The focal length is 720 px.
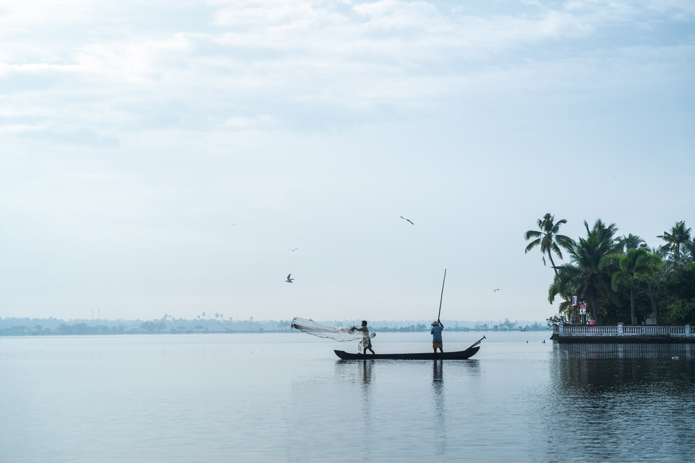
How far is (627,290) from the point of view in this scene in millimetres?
73500

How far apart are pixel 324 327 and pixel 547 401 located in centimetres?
2452

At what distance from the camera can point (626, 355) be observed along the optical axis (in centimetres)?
4788

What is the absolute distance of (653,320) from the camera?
2840 inches

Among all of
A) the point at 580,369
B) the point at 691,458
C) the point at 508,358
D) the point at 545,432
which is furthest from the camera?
the point at 508,358

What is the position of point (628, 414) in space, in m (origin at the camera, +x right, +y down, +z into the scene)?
(7.36, 4.81, 18.95)

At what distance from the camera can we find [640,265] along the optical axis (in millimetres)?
66812

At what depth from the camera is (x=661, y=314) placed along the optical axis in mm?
71438

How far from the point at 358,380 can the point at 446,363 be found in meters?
12.5

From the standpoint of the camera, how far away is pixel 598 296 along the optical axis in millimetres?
71062

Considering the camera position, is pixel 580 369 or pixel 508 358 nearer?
pixel 580 369

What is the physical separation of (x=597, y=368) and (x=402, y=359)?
11.9 metres

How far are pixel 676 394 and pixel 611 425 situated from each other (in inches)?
299

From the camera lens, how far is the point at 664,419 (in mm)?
17922

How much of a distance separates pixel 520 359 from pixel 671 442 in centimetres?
3687

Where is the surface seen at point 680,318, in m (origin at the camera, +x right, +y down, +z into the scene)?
(31.44, 8.24, 68.31)

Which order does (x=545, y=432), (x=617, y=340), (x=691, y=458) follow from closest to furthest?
(x=691, y=458) < (x=545, y=432) < (x=617, y=340)

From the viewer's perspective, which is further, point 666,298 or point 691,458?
point 666,298

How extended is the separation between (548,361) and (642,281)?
30422mm

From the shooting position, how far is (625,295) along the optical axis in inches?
2889

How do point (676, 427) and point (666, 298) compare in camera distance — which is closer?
point (676, 427)

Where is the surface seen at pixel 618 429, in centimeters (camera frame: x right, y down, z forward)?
(626, 456, 1667)

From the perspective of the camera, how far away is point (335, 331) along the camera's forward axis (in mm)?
46438
